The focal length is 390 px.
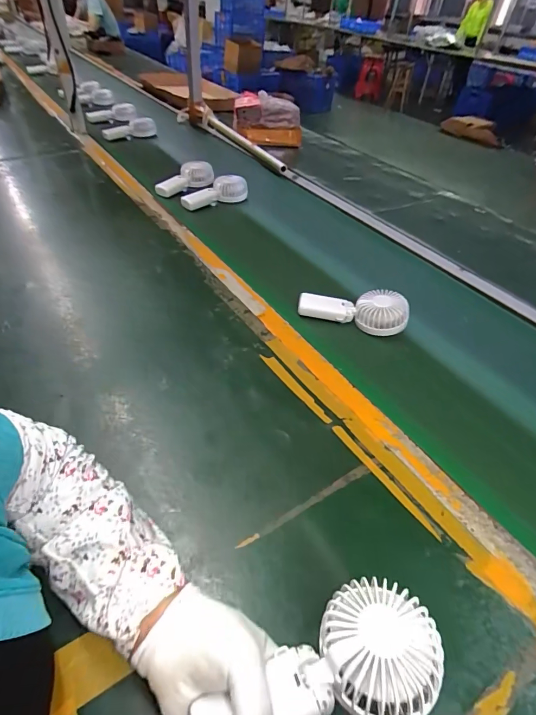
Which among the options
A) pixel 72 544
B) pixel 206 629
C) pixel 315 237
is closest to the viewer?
pixel 206 629

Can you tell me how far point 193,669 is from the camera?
26.0cm

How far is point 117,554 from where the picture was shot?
0.312 m

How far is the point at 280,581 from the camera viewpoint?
1.209 ft

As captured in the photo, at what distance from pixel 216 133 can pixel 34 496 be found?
4.364ft

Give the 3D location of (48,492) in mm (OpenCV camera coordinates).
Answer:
(-190, 117, 335)

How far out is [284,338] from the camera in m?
0.623

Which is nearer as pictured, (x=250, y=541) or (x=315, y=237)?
(x=250, y=541)

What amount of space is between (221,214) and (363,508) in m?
0.788

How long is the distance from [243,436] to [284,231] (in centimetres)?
62.4

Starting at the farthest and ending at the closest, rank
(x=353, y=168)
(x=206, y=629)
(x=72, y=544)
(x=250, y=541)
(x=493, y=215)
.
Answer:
(x=353, y=168) → (x=493, y=215) → (x=250, y=541) → (x=72, y=544) → (x=206, y=629)

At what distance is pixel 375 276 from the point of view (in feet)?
2.740

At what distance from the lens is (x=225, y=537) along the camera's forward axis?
39.5cm

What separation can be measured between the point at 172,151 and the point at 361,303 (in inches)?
39.89

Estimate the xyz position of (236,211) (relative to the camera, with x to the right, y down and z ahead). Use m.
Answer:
(-0.080, -0.369, 0.974)

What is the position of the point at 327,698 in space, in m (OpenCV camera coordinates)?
(0.041, 0.232, 0.262)

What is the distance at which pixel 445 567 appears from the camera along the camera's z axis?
39.0 cm

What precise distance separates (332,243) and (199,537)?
28.04 inches

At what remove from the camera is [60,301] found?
2.102 ft

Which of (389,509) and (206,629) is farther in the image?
(389,509)

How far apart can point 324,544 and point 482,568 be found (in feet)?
0.523

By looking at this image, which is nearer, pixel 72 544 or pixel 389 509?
pixel 72 544

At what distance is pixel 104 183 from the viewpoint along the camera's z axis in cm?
98.6
